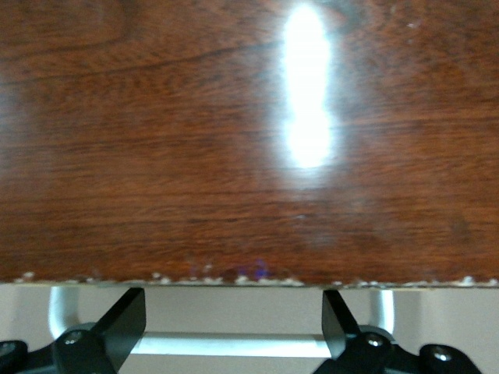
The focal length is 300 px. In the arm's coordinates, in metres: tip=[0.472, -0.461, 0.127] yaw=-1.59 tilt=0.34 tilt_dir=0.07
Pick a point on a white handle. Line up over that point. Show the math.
White handle: pixel (234, 344)
Spot straight below the gripper: (246, 287)
Offset right in the picture: about 0.002 m
Offset up in the picture: about -0.016 m
Picture right, in the arm's axes = (cos(yaw), sin(yaw)) = (cos(-1.59), sin(-1.59)) = (-0.019, -1.000)
Picture up, in the arm's axes = (-sin(yaw), cos(yaw)) = (1.000, -0.019)
Move = offset right * picture right + offset up * picture up = 0.002 * (-0.019, -1.000) + (-0.016) * (1.000, -0.019) = (-0.016, -0.002) m
Target = tip + move = (0.472, -0.461) + (-0.016, -0.002) = (0.456, -0.463) m
Length of the move = sqrt((-0.016)^2 + (-0.002)^2) = 0.016 m
Lined up to begin with (within 0.02 m)? 0.016 < 0.02, so yes
